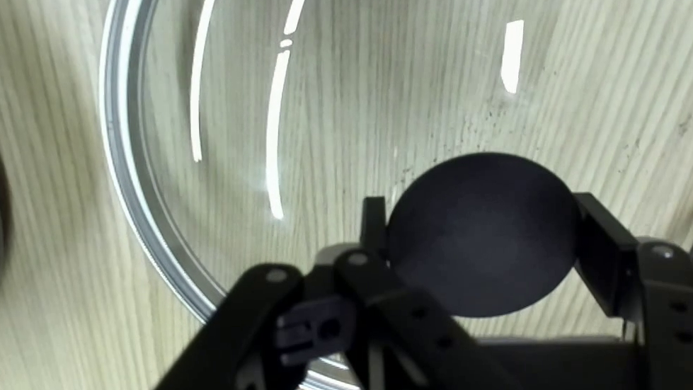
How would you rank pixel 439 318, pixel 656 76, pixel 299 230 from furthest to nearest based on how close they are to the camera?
pixel 299 230 > pixel 656 76 > pixel 439 318

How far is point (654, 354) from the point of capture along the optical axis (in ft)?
0.26

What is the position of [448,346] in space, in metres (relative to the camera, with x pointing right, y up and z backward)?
(0.017, -0.025, -0.086)

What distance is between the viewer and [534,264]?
0.15m

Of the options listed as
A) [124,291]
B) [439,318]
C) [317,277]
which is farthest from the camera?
[124,291]

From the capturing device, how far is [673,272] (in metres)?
0.11

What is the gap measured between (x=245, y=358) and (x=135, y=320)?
23.6cm

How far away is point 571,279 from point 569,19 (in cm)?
13.7

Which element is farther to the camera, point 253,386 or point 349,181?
point 349,181

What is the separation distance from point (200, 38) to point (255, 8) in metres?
0.03

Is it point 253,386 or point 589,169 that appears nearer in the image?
point 253,386

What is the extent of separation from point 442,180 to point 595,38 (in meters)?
0.11

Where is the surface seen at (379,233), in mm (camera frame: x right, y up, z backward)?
(9, -10, -140)

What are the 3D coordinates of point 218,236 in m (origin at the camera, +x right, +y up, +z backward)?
(-0.064, -0.020, -0.268)

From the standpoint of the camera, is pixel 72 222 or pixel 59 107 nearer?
pixel 59 107

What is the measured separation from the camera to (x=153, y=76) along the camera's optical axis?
22.6cm

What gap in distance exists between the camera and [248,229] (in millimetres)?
265

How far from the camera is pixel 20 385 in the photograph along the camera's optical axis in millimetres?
338

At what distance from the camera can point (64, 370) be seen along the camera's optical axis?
32.8 centimetres

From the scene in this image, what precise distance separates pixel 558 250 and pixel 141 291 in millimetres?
227

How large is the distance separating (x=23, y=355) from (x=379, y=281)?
29.9 cm

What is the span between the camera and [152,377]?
328 mm

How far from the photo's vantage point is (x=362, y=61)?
21.6 centimetres
